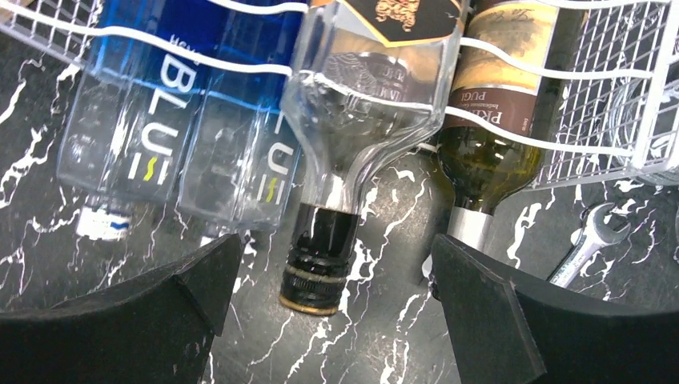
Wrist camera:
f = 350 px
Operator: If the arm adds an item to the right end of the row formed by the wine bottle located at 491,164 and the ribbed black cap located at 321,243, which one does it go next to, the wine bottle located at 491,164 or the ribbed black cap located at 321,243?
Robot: the wine bottle
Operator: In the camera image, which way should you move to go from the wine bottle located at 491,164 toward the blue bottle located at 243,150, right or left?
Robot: left
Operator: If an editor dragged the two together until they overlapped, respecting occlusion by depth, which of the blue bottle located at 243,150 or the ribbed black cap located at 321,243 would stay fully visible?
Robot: the ribbed black cap
